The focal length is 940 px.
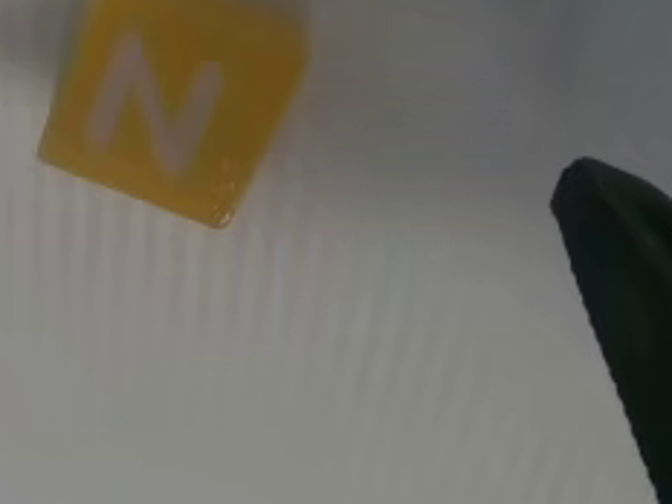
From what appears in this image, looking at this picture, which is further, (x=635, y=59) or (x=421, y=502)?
(x=421, y=502)

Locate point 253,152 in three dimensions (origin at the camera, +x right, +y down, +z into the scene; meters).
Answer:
(-0.012, -0.014, 0.128)

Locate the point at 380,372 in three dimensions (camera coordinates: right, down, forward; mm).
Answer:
(7, 21, 169)

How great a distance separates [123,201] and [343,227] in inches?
1.40

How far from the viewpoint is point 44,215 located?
0.492ft

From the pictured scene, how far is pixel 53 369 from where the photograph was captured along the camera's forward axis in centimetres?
16.7

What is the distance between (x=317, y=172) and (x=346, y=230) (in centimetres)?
1.1

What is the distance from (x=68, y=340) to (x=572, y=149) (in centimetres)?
8.9

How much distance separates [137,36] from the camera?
11.9 cm

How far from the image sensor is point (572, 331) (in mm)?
166

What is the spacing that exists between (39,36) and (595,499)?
12.9cm

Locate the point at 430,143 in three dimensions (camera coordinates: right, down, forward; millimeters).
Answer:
(13, -16, 147)

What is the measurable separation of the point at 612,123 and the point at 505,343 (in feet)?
0.135

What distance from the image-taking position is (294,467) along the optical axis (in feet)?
0.593

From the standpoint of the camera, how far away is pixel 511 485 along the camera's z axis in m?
0.184

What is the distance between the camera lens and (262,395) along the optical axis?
6.74 inches

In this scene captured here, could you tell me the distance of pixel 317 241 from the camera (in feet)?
0.507

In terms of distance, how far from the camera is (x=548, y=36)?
0.139m

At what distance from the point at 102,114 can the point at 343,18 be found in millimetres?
37
